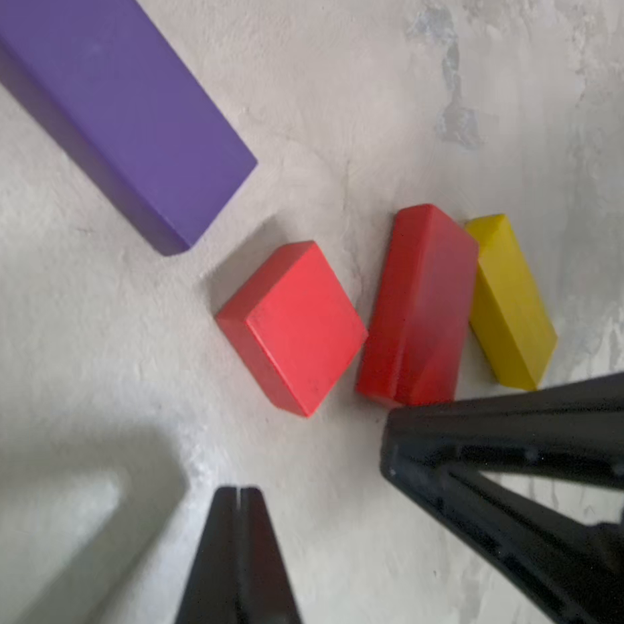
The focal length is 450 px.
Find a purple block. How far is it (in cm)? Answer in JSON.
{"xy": [47, 18], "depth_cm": 8.5}
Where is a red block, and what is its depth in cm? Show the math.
Pixel: (293, 327)
Edges: (246, 364), (347, 296)
Size in pixels = sqrt((347 - 246)^2 + (364 - 296)^2) = 122 px
Actual size: about 3.3 cm
Distance from the camera = focal length * actual size / size in pixels = 450 * 3.3 / 122 = 12.2 cm
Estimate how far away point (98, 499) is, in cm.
9.6
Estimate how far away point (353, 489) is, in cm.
13.7
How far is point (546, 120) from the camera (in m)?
0.235
